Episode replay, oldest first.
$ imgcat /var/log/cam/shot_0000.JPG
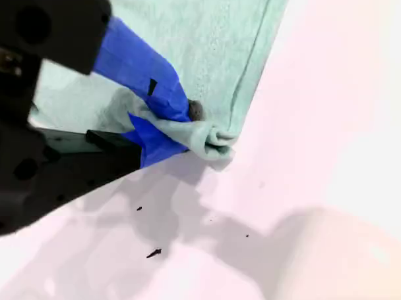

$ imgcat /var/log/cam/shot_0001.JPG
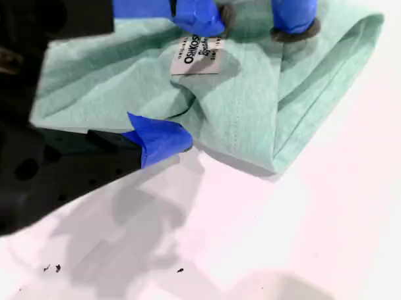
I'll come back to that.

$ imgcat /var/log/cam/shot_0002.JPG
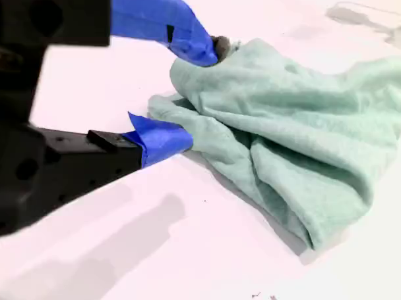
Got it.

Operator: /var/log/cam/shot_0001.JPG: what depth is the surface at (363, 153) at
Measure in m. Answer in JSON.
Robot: {"estimate_m": 0.109}
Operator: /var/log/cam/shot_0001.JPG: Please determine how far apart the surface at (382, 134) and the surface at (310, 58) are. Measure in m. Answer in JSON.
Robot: {"estimate_m": 0.043}
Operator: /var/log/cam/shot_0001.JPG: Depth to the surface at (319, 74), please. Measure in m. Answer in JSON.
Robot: {"estimate_m": 0.116}
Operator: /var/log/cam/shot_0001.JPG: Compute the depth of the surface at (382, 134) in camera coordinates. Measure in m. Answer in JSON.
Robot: {"estimate_m": 0.108}
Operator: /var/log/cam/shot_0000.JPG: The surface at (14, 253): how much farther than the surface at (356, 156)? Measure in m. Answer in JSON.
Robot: {"estimate_m": 0.084}
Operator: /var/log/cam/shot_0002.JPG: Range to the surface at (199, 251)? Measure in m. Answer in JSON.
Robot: {"estimate_m": 0.129}
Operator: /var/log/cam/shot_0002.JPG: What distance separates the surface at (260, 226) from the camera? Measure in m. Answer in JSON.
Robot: {"estimate_m": 0.137}
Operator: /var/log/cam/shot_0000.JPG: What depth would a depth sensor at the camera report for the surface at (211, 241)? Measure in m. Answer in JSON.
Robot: {"estimate_m": 0.103}
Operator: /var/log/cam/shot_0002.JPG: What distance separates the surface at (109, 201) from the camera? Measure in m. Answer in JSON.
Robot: {"estimate_m": 0.150}
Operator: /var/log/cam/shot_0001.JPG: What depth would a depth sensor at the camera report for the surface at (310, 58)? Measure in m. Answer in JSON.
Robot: {"estimate_m": 0.112}
